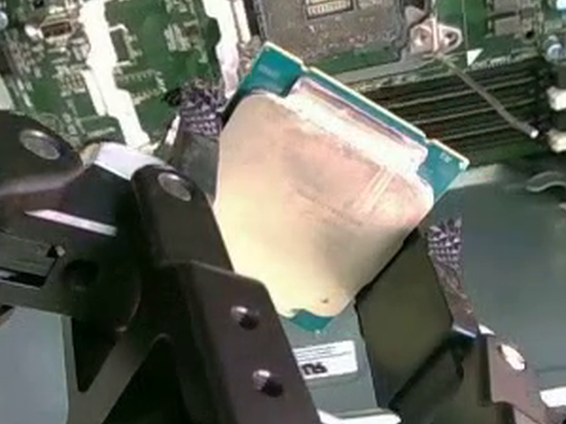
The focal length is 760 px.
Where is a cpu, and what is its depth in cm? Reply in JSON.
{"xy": [313, 195], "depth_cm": 14.4}
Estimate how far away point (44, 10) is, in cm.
30.8
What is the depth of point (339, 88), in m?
0.138
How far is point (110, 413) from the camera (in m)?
0.094
